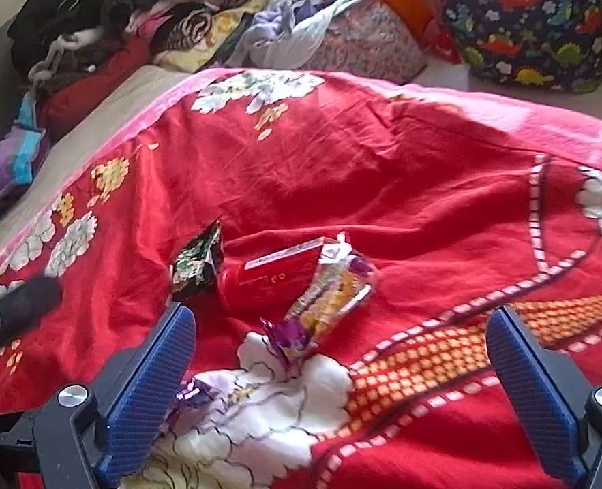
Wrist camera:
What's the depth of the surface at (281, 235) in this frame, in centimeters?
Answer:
about 30.7 centimeters
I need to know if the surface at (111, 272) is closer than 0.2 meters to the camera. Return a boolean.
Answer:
false
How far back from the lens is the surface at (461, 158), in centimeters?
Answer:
about 27.3 centimeters
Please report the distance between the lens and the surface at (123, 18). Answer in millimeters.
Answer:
about 1393 millimeters
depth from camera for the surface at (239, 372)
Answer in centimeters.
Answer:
about 25.1 centimeters
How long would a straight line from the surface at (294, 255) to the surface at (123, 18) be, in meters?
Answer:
about 1.610 meters
